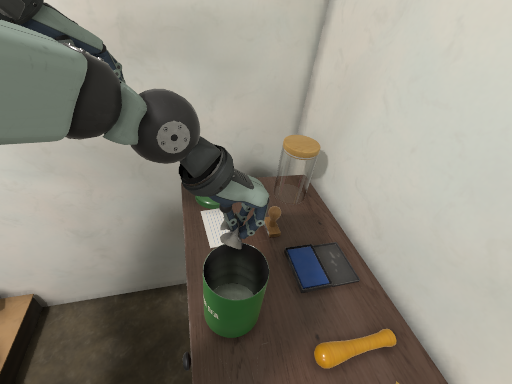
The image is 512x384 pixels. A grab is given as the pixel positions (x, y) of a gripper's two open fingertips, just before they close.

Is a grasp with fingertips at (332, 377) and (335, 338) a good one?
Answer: Yes

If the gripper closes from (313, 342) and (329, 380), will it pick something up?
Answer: No

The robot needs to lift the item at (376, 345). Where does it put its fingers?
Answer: [[347, 336], [360, 364]]

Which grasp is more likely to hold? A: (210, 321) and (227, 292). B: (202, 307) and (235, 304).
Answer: A

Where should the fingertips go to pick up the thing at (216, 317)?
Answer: [[201, 315], [225, 291]]

